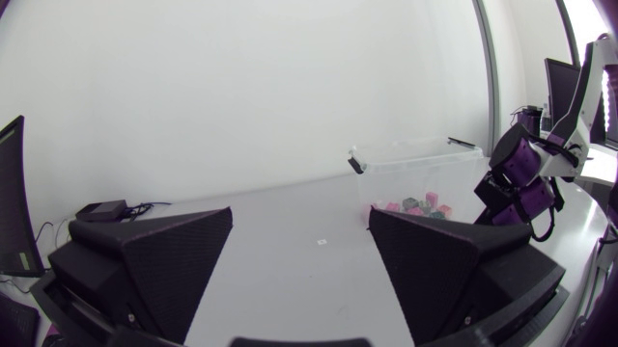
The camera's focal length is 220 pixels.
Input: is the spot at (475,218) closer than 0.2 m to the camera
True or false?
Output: False
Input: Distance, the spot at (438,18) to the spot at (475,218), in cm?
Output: 101.3 cm
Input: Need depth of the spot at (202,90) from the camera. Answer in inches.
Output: 26.5 in
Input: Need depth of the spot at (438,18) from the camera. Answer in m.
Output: 0.804 m
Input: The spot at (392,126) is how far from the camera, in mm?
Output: 861 mm
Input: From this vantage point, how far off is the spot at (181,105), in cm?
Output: 66.6 cm
